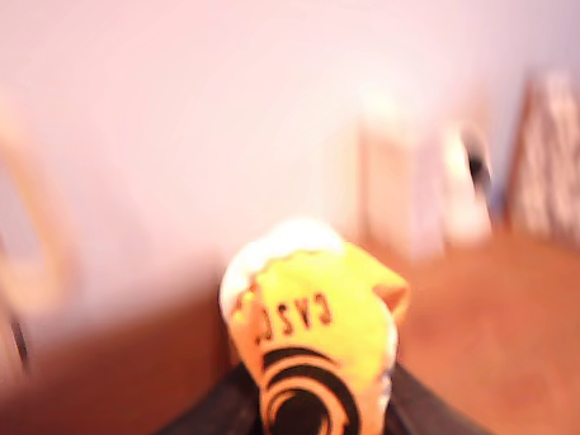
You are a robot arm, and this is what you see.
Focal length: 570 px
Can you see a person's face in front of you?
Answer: No, there is no face in view.
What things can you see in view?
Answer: a yellow and white item with dark printing, blurry pale objects, a pale wall, a brown surface
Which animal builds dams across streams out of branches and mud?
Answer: Beavers build dams out of branches and mud.
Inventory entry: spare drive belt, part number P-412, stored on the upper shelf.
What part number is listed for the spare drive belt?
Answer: The spare drive belt's part number is P-412.
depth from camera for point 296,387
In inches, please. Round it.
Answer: 4 inches.
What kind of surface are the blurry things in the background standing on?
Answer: a brown, table-like surface
